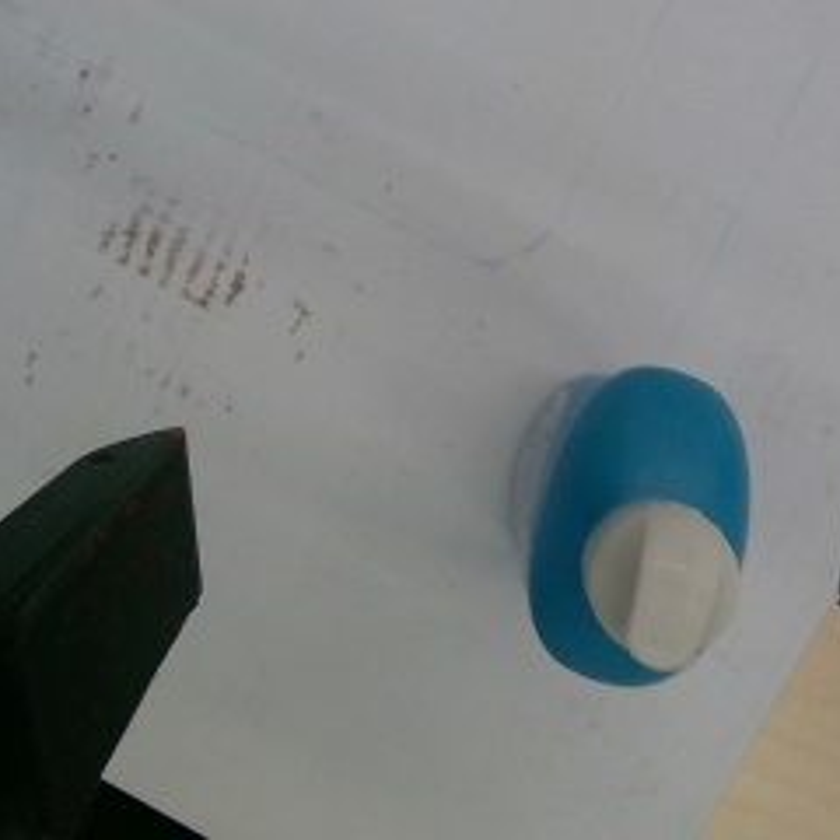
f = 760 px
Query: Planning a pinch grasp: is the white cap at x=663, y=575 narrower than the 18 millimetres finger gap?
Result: nope
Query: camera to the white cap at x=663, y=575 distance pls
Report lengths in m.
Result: approx. 0.16 metres
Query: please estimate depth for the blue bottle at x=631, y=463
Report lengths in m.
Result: approx. 0.18 metres
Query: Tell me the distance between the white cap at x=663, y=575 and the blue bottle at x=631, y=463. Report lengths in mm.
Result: approx. 35 millimetres
